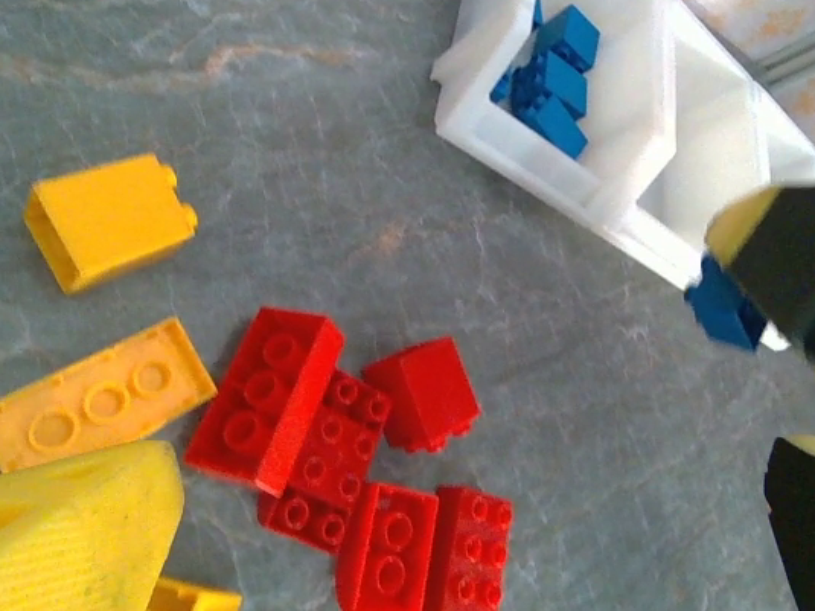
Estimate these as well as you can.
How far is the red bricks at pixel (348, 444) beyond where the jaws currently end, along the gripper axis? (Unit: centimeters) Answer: 10.9 centimeters
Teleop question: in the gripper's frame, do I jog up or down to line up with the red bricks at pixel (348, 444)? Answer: Down
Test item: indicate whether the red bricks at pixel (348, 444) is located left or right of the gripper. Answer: Left
